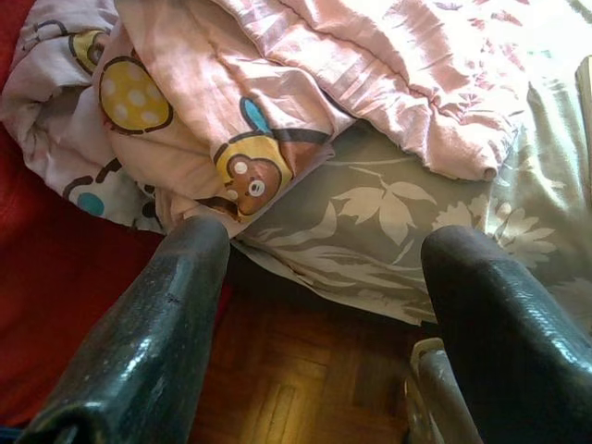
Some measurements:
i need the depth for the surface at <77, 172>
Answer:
0.361m
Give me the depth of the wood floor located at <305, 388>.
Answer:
0.651m
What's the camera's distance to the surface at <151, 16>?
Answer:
0.296m
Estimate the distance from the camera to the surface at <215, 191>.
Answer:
0.326m
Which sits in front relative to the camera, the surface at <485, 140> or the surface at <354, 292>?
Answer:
the surface at <485, 140>
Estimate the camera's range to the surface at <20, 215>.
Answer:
0.381m
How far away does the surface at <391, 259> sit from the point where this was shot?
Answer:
0.371m
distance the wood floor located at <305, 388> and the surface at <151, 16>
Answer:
0.593m
